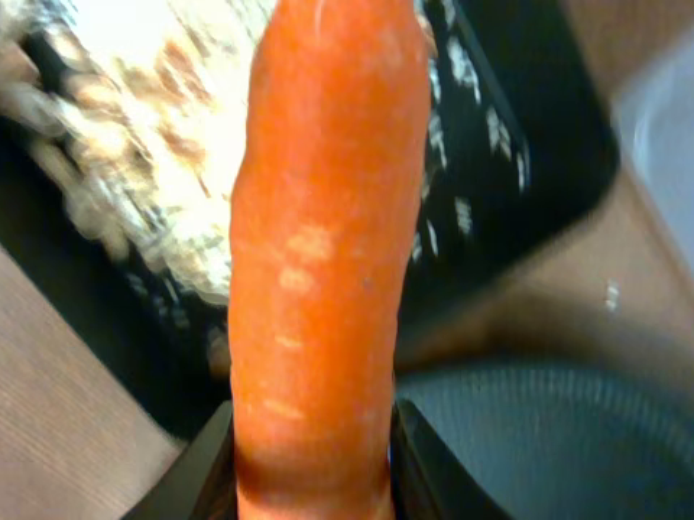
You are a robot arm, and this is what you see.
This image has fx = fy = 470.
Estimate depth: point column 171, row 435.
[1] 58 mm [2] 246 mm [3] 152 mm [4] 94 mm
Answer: [3] 152 mm
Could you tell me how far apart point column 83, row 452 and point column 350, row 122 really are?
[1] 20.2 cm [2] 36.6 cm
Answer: [1] 20.2 cm
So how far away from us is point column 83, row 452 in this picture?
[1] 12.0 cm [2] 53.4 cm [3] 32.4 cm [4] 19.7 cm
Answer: [4] 19.7 cm
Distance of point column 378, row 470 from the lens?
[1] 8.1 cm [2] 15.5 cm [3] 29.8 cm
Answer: [1] 8.1 cm
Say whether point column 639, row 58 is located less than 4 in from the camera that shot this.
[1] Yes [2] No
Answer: [2] No
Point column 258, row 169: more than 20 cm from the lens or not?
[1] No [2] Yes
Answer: [1] No
